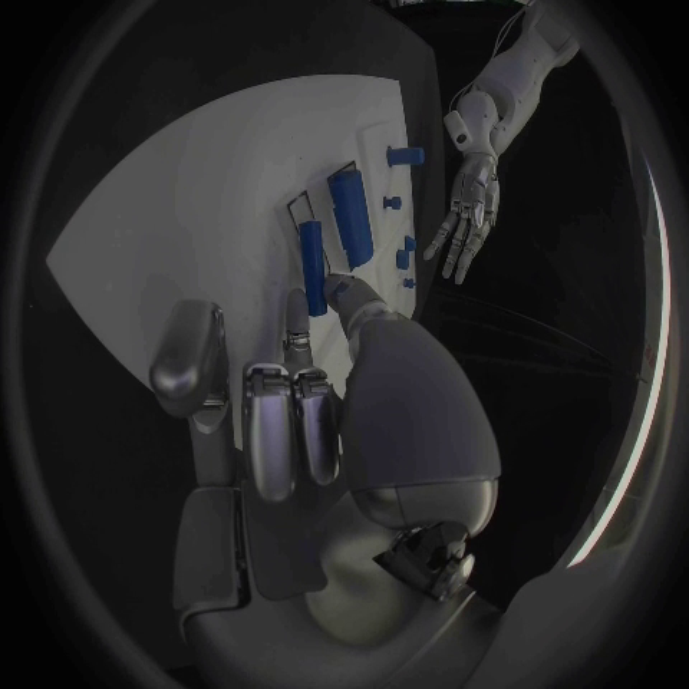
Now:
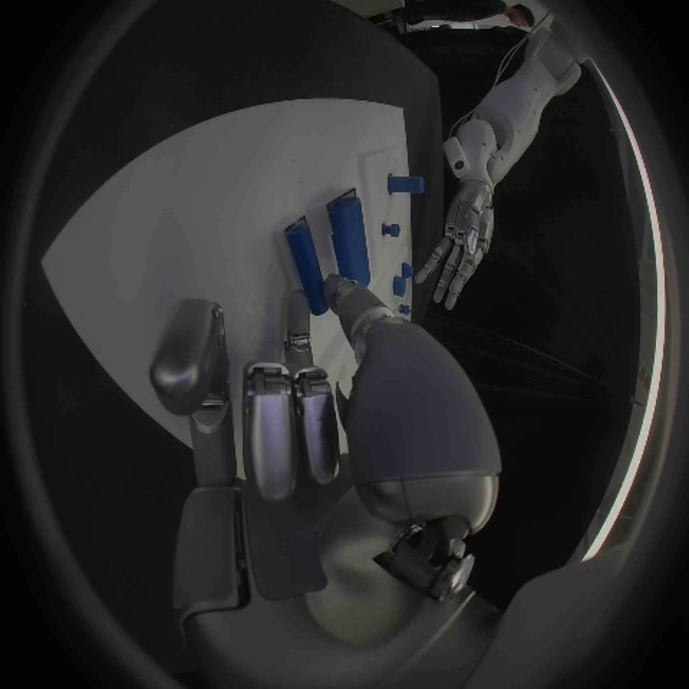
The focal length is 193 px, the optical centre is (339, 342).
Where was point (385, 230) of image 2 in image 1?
[386, 203]
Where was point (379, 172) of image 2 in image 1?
[378, 145]
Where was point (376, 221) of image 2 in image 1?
[377, 194]
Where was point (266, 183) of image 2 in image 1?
[264, 160]
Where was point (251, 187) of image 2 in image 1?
[250, 165]
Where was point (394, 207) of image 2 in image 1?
[394, 179]
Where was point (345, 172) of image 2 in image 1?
[345, 147]
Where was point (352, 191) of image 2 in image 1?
[352, 164]
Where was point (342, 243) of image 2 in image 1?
[344, 215]
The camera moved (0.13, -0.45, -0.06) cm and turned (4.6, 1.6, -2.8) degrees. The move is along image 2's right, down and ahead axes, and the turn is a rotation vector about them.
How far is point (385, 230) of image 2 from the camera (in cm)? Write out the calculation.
Same point in image 1: (386, 203)
Lens distortion: too large to triangulate
Depth by eye ≈ 21.8 cm
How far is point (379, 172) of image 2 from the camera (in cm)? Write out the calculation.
Same point in image 1: (378, 145)
Lens distortion: too large to triangulate
Depth by eye ≈ 19.2 cm
